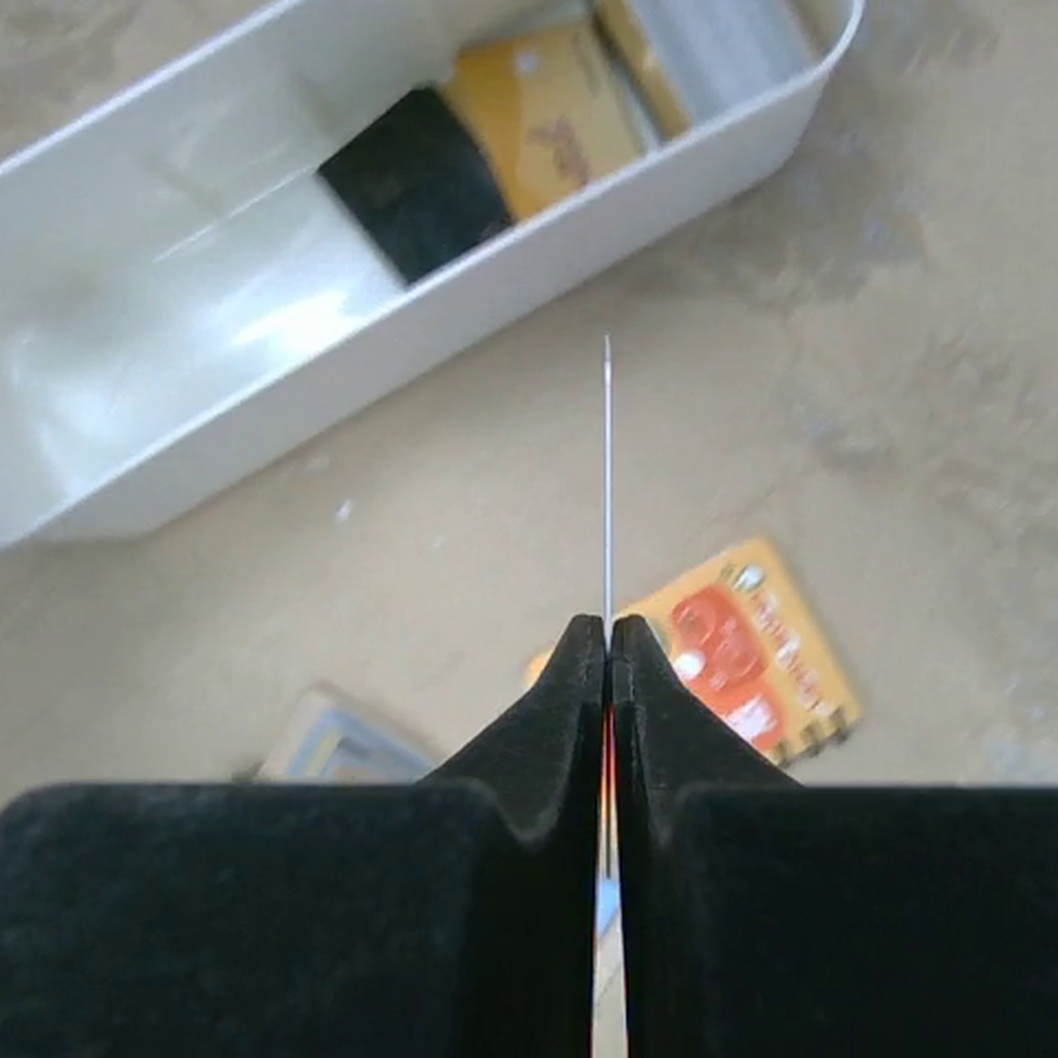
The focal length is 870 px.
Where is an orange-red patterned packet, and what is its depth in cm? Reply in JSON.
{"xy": [737, 629], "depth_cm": 32.6}
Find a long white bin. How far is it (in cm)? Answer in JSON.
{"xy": [133, 303], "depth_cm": 33.8}
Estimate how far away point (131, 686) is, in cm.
34.0
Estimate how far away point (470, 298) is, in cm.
28.0
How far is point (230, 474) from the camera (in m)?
0.322
